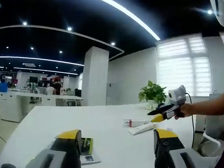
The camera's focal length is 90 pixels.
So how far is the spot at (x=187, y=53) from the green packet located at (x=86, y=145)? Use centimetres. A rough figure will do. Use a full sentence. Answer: Taking depth into account, the spot at (x=187, y=53) and the green packet located at (x=86, y=145) are 292 centimetres apart.
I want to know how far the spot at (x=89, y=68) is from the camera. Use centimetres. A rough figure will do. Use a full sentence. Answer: The camera is separated from the spot at (x=89, y=68) by 299 centimetres.
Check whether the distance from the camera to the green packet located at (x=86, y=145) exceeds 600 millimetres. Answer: Nope
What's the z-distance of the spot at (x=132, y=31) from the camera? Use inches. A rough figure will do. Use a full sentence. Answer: The distance from the camera to the spot at (x=132, y=31) is 98 inches.
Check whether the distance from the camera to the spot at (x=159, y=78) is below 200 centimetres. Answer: Nope
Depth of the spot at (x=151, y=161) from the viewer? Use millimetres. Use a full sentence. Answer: The spot at (x=151, y=161) appears at a camera distance of 170 millimetres.
